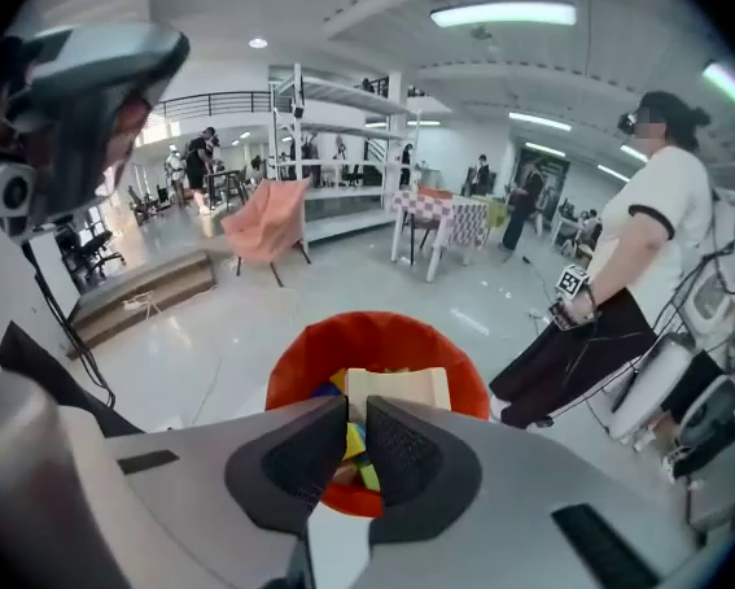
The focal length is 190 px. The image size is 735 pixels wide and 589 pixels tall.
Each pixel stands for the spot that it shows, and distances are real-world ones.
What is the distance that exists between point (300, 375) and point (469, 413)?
155 mm

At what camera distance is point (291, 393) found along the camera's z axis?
0.507 ft

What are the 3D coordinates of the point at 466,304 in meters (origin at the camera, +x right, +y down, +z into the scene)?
(0.849, 0.081, 1.583)

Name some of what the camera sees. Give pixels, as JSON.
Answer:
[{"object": "pale block", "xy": [397, 388]}]

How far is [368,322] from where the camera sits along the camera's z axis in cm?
21.5

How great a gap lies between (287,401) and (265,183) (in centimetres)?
216.0

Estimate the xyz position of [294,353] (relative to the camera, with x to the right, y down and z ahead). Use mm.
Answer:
(-66, 54, 167)

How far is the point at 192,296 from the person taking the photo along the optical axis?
1.43 m

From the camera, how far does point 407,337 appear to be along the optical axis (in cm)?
21.3

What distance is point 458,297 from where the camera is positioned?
1.66 metres

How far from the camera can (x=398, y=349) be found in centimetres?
21.9

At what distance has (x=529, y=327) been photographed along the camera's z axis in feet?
4.52

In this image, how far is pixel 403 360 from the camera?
0.722 feet
